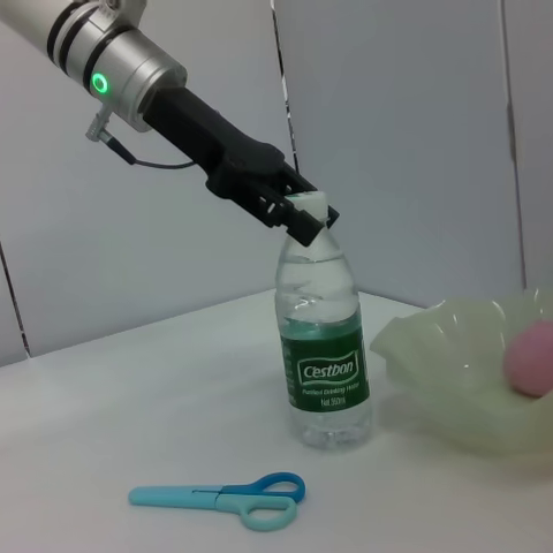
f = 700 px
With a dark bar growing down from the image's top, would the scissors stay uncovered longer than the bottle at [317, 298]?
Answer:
yes
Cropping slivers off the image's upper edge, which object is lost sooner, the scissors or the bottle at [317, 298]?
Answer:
the bottle
